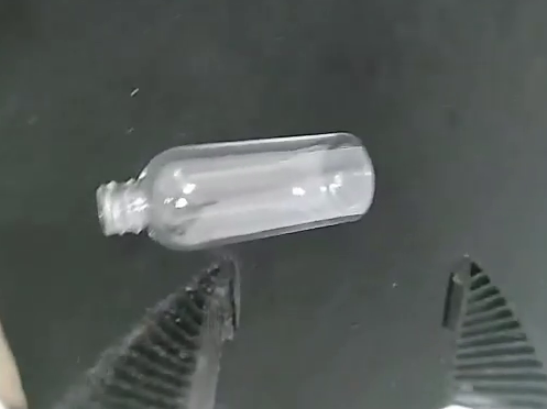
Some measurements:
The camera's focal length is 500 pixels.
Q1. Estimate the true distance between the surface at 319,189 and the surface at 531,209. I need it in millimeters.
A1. ~183 millimeters.

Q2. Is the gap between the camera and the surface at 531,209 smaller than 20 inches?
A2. Yep.

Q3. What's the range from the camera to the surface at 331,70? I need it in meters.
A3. ~0.235 meters.

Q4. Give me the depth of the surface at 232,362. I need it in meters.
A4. ~0.250 meters.

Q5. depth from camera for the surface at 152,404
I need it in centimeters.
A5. ~8.8 centimeters.

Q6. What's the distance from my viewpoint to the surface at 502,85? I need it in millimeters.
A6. ~290 millimeters.

